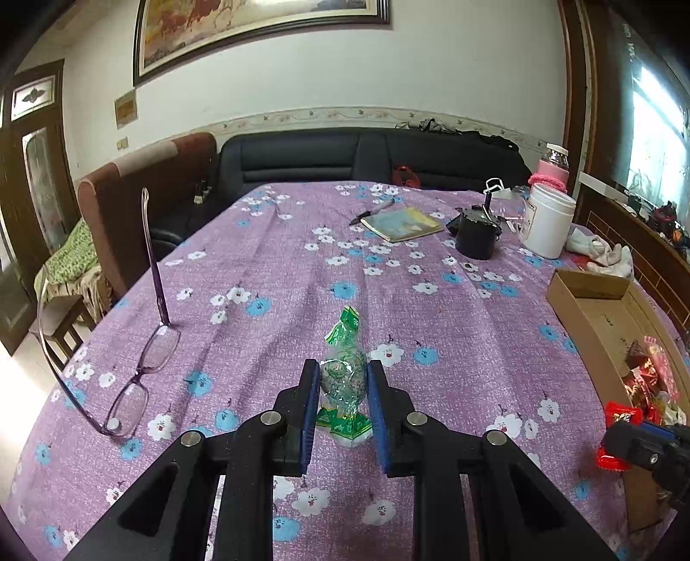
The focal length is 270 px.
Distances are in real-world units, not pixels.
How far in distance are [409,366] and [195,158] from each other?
5.376 ft

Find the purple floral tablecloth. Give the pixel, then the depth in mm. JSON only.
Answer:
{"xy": [280, 281], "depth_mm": 282}

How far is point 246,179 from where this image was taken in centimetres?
132.3

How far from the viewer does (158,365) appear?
0.191 metres

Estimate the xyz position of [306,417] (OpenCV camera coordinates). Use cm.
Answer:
(-1.2, 4.1, 8.3)

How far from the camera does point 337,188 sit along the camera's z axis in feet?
1.785

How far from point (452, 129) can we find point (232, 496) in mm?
1715

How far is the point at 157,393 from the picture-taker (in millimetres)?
169

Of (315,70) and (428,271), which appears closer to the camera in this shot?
(428,271)

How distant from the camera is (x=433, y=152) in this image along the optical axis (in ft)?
3.884

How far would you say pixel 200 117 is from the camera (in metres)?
1.327

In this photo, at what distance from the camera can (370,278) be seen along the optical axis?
288 mm

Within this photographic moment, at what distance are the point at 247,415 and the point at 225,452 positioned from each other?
0.358ft

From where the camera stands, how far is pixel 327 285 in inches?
10.82

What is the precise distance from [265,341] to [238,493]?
17.4 centimetres

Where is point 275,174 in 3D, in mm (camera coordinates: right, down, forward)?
(-359, -672, 1308)

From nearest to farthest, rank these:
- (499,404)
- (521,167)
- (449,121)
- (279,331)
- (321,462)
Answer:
(321,462) < (499,404) < (279,331) < (521,167) < (449,121)

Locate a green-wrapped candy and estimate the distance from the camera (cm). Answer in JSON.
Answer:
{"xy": [343, 380], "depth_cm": 11.5}

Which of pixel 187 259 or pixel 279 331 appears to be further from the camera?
pixel 187 259
